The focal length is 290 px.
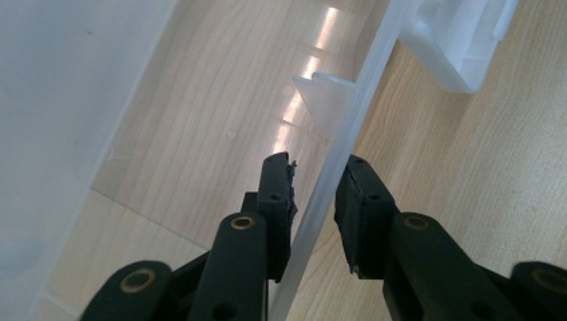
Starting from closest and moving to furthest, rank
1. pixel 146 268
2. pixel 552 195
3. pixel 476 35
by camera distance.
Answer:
pixel 146 268, pixel 476 35, pixel 552 195

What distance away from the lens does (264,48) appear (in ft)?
0.604

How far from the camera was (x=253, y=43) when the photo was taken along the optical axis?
0.609ft

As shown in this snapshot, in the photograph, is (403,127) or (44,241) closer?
(403,127)

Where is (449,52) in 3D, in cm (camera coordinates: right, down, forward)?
(5.8, -3.8, 10.0)

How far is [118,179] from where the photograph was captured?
0.621 feet

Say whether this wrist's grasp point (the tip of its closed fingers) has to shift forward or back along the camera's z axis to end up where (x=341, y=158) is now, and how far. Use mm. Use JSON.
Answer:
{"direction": "back", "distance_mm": 32}

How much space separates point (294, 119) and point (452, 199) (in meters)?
0.099

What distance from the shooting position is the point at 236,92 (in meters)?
0.184

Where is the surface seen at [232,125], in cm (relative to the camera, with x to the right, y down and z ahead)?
(-3.2, -2.2, 18.2)

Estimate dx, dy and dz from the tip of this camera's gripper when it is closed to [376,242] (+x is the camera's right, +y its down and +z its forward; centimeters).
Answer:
(1.6, 1.5, -3.5)

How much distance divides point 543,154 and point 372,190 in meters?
0.134

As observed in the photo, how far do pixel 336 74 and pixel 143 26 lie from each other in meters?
0.136

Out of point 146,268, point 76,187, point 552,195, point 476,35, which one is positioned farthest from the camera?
point 76,187

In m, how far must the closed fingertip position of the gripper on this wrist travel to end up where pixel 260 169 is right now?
0.067

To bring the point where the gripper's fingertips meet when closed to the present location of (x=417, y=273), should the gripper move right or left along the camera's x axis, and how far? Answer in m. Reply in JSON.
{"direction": "right", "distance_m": 0.018}

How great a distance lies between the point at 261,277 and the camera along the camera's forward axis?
0.185 feet

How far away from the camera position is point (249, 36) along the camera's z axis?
7.35 inches

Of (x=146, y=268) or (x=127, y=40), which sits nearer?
(x=146, y=268)

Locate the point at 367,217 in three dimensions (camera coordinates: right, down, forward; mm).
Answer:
(22, 15, 77)

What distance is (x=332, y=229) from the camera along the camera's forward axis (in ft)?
0.545

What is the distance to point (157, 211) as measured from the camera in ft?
0.601

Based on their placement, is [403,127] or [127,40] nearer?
[403,127]

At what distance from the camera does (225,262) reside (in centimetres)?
6.1

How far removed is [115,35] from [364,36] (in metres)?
0.166

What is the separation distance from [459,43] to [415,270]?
0.289ft

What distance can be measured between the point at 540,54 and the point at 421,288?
17.4 cm
